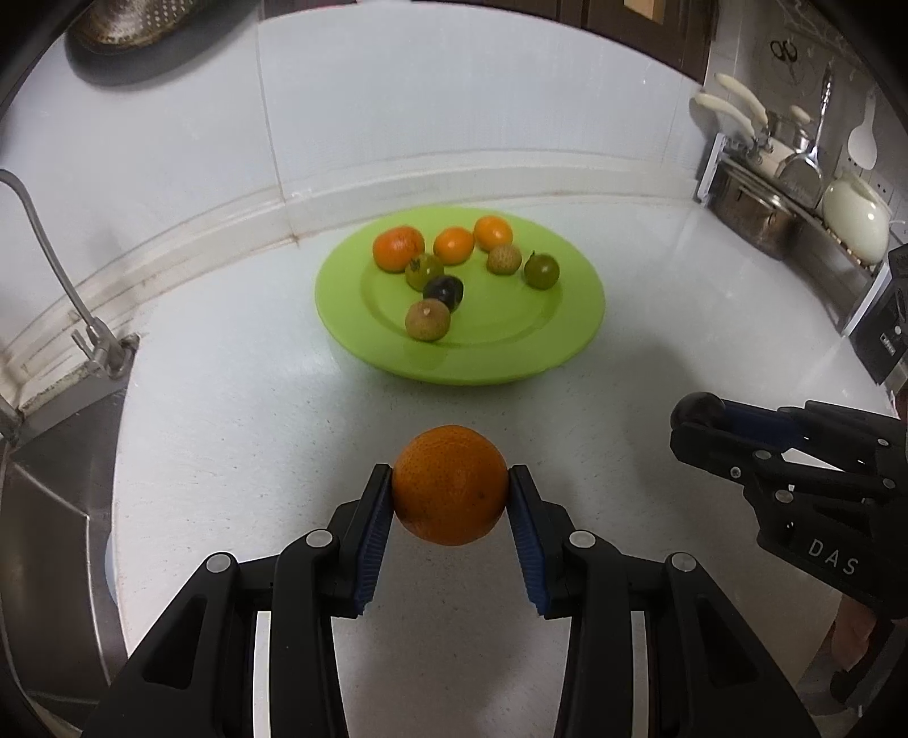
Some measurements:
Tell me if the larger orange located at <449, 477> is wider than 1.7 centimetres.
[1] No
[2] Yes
[2] Yes
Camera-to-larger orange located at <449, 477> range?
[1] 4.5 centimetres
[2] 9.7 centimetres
[2] 9.7 centimetres
